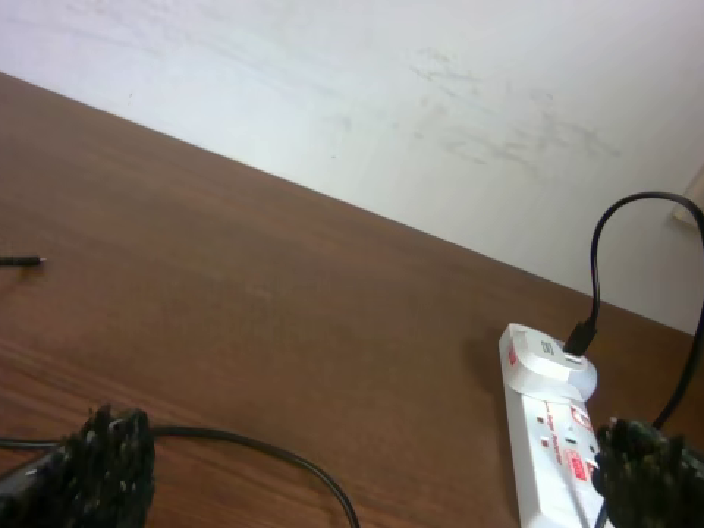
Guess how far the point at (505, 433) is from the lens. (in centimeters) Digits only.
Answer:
36
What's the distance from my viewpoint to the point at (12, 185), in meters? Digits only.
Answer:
0.43
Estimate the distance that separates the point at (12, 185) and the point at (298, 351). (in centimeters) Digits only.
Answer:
30
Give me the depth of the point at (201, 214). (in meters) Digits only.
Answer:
0.49
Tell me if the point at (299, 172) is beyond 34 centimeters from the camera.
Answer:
yep
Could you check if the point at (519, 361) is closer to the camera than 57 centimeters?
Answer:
yep
